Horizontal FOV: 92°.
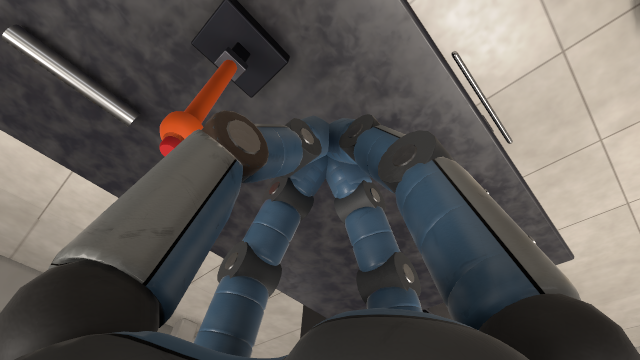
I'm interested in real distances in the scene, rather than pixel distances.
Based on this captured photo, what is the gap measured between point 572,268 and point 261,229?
2.982m

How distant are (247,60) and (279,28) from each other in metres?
0.074

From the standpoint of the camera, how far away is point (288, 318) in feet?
10.152

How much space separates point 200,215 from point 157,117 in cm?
65.8

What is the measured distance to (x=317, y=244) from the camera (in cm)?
87.8

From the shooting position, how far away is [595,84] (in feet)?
4.738

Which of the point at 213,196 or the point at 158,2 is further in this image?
the point at 158,2

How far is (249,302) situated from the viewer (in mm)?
129

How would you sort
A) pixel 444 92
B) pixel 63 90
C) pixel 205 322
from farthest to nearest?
pixel 63 90 → pixel 444 92 → pixel 205 322

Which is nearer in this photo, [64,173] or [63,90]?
[63,90]

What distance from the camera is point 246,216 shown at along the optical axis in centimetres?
81.8

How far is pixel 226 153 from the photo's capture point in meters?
0.088

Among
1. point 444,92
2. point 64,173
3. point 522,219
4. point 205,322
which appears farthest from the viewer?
point 64,173

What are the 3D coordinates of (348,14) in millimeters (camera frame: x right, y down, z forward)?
(45, -263, 497)

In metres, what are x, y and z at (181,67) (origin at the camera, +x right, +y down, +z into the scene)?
(-0.251, -0.204, 0.567)

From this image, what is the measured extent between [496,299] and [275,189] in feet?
0.388

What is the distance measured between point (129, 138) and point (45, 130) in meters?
0.180

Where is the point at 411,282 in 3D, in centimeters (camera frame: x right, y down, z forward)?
(4.1, 4.5, 13.9)

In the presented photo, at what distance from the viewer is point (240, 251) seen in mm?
143

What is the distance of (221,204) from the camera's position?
79mm

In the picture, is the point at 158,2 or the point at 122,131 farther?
the point at 122,131

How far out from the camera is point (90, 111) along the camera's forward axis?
25.08 inches

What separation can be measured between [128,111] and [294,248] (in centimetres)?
53.0
